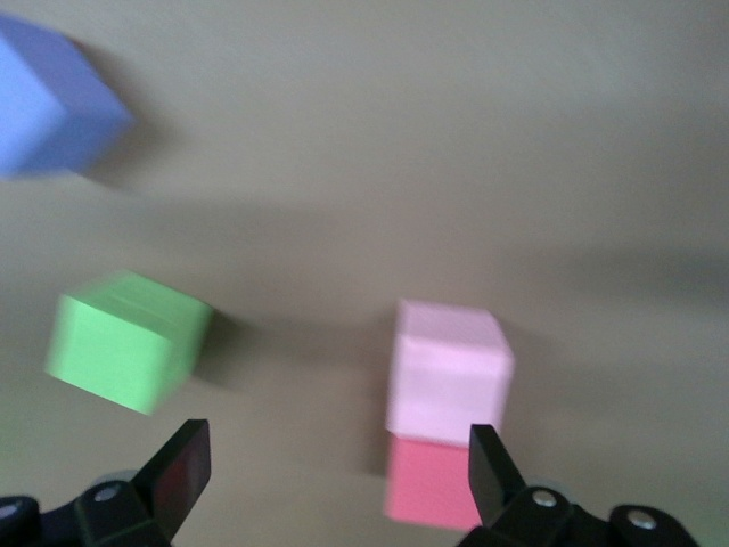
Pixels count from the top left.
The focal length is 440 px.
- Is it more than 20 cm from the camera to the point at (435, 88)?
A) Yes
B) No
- A) Yes
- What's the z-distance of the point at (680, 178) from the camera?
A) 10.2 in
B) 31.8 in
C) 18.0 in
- A) 10.2 in
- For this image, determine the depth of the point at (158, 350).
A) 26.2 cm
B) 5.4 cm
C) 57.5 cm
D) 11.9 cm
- A) 26.2 cm
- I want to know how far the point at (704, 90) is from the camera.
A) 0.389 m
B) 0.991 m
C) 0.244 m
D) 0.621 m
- C) 0.244 m
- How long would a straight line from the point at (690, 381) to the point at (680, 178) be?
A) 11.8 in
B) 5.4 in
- B) 5.4 in
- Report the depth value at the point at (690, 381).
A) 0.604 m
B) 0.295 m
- B) 0.295 m
